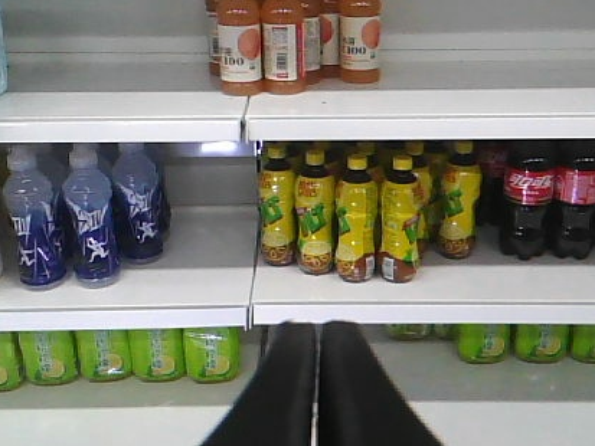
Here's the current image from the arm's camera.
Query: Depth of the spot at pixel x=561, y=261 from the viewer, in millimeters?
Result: I'd say 1183 millimeters.
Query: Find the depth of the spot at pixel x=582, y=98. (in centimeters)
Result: Maybe 102.0 centimeters.
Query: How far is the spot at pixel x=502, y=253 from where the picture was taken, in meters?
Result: It's 1.204 meters away.
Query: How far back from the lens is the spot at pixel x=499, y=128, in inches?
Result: Approximately 37.5 inches.
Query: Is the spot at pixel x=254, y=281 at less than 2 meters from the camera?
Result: Yes
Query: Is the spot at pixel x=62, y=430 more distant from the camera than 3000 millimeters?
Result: No
